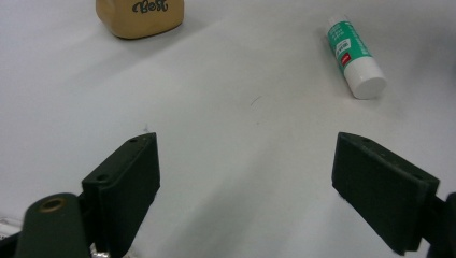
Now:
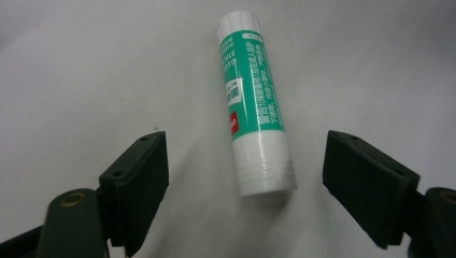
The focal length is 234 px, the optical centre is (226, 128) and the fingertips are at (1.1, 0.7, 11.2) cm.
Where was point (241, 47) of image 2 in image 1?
[345, 27]
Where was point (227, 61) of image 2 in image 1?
[337, 34]
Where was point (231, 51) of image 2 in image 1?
[339, 29]
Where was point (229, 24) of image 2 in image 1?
[335, 19]
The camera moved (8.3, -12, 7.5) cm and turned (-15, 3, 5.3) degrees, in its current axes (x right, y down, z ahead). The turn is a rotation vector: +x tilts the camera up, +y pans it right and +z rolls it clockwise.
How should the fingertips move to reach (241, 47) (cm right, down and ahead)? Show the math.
Same point in image 1: (345, 27)
Lens distortion: small
With the camera's turn undone = (345, 27) rotated by (15, -3, -5.3) degrees = (335, -65)
Shift in y = -65 - 47 = -112 px
Pixels from centre = -65 - 128 = -193 px
Depth = (focal length * move down - pixels from centre * move ahead) / shift = (234 * (-12) - (-193) * 7.5) / (-112) = (-2808 - (-1447.5)) / (-112) = -1360.5 / (-112) = 12.1 cm
Right of the camera = (x - centre x) * depth / focal length = (241 - 226) * 12.1 / 234 = 0.8 cm
Down from the camera = (y - centre y) * depth / focal length = (47 - 128) * 12.1 / 234 = -4.2 cm
From the fingertips = (right, down, depth) - fingertips = (0.8, -4.2, 12.1) - (1.1, 0.7, 11.2) = (-0.3, -4.9, 0.9) cm
Between the fingers? no
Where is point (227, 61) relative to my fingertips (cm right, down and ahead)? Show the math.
Same point in image 1: (337, 34)
Lens distortion: small
With the camera's turn undone = (337, 34) rotated by (15, -3, -5.3) degrees = (326, -55)
Shift in y = -55 - 61 = -116 px
Pixels from centre = -55 - 128 = -183 px
Depth = (focal length * move down - pixels from centre * move ahead) / shift = (234 * (-12) - (-183) * 7.5) / (-116) = (-2808 - (-1372.5)) / (-116) = -1435.5 / (-116) = 12.4 cm
Right of the camera = (x - centre x) * depth / focal length = (227 - 226) * 12.4 / 234 = 0.1 cm
Down from the camera = (y - centre y) * depth / focal length = (61 - 128) * 12.4 / 234 = -3.6 cm
From the fingertips = (right, down, depth) - fingertips = (0.1, -3.6, 12.4) - (1.1, 0.7, 11.2) = (-1.0, -4.3, 1.2) cm
Between the fingers? no
